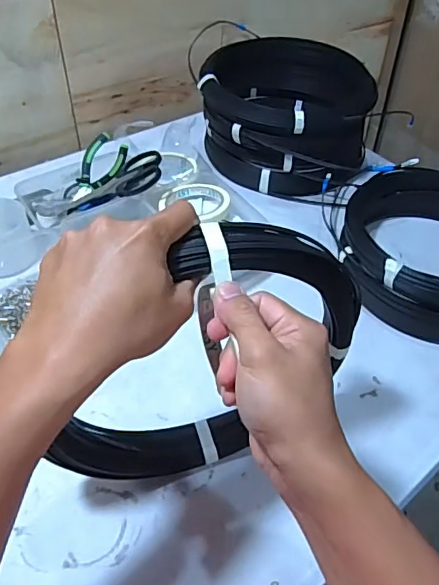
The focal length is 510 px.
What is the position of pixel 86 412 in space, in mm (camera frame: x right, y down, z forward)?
(-143, 129, 575)

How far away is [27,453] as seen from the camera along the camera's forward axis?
27.9 centimetres

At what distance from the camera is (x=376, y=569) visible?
297mm

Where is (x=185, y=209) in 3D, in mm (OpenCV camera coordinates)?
(-23, -57, 347)

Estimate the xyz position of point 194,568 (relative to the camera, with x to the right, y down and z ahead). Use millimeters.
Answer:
(-21, 240, 467)

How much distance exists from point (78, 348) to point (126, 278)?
4.8 cm

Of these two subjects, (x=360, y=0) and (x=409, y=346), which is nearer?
(x=409, y=346)

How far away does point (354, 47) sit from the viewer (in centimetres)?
137.9

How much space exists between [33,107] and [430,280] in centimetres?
76.1

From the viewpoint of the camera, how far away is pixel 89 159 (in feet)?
2.505

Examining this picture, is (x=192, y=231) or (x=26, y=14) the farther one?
(x=26, y=14)

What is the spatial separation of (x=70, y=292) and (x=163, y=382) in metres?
0.318

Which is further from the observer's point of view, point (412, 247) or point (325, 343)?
point (412, 247)

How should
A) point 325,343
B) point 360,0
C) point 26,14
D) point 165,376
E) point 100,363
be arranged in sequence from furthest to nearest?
point 360,0
point 26,14
point 165,376
point 325,343
point 100,363

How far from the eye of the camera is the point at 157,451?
517 mm

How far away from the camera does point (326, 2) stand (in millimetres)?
1200

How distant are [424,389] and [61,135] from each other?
816 mm

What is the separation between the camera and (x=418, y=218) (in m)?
0.808

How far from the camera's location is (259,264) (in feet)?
1.266

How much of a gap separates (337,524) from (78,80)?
918mm

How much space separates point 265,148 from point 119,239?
0.510 metres

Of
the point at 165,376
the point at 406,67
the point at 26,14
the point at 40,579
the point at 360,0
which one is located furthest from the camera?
the point at 406,67

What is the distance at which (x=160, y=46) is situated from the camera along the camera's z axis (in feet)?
3.340
